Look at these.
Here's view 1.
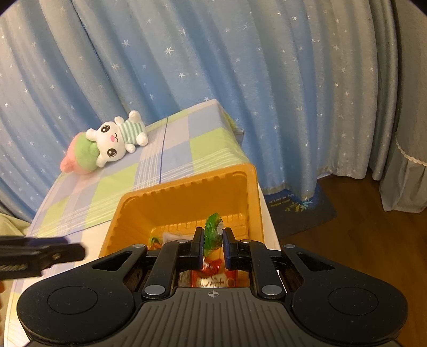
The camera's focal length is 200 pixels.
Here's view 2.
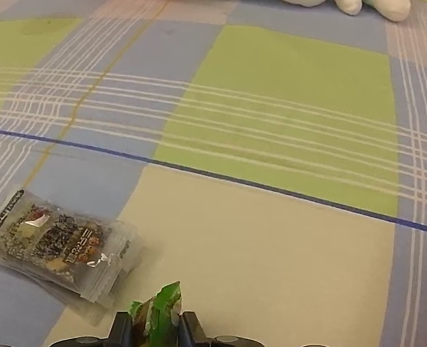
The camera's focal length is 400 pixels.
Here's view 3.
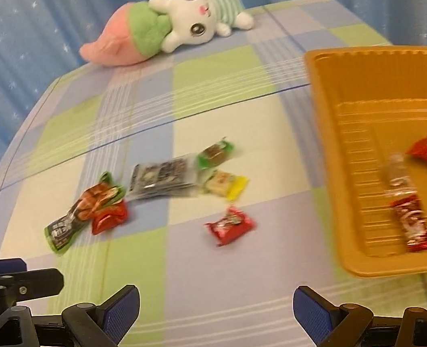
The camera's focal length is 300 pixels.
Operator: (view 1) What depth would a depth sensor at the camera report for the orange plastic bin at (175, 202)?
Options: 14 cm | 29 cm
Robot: 29 cm
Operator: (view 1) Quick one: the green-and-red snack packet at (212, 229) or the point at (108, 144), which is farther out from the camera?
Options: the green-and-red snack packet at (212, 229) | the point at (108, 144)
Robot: the point at (108, 144)
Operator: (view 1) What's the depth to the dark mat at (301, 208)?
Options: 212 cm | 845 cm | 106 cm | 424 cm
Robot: 106 cm
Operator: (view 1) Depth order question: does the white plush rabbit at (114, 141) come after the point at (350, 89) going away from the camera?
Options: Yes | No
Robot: No
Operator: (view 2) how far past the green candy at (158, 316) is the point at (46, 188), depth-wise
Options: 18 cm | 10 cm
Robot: 10 cm
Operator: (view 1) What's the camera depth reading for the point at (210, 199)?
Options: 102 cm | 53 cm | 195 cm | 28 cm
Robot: 28 cm
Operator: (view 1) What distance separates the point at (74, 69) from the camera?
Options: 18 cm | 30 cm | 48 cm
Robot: 48 cm
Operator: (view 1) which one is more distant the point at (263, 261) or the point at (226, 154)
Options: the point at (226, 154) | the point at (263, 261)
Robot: the point at (226, 154)
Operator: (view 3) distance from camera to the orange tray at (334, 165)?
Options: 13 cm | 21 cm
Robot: 21 cm
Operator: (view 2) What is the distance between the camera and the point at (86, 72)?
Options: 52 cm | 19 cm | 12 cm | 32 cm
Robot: 32 cm
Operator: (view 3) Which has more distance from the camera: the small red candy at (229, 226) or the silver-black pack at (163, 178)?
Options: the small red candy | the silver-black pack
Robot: the silver-black pack
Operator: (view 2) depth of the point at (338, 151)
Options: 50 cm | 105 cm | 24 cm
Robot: 24 cm
